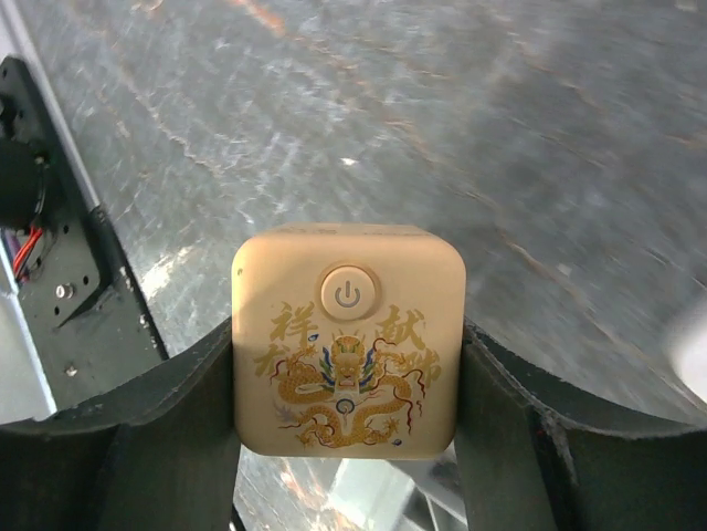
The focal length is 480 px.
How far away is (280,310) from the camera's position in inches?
4.42

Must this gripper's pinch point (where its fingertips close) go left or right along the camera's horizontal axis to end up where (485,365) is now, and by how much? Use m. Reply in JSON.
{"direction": "right", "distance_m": 0.030}

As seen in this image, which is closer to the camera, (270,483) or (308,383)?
(308,383)

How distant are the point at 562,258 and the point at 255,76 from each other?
0.175 metres

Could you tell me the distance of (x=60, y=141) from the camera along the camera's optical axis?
335 millimetres

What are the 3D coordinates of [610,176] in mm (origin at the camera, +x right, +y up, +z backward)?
(92, 32, -171)

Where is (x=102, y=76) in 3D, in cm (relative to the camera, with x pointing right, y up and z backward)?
(-16.5, 12.4, -31.2)

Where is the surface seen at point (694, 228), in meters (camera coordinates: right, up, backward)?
(0.114, 0.012, -0.159)

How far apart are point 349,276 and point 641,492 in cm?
7.0

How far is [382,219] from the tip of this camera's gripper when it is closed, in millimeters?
77

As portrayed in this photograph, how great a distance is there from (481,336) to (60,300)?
30.7 cm

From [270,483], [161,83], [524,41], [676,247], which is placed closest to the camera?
[676,247]

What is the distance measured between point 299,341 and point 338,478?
0.104 meters

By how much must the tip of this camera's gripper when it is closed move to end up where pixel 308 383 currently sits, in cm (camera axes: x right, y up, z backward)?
(-0.9, -1.1, 3.5)

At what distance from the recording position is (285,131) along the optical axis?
240 mm

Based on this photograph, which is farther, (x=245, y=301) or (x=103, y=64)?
(x=103, y=64)

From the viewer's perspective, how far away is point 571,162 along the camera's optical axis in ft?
0.579

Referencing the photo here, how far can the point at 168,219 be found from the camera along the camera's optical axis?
283mm

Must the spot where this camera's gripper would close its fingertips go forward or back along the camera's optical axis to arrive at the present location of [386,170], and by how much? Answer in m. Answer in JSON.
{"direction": "forward", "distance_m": 0.064}

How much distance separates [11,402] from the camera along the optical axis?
37.0cm

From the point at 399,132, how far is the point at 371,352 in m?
0.126

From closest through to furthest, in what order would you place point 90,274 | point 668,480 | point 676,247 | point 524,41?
point 668,480, point 676,247, point 524,41, point 90,274

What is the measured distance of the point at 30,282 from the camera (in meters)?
0.342

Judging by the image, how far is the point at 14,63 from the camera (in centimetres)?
34.7

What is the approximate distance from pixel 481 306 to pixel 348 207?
0.075 metres

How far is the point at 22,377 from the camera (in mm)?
362
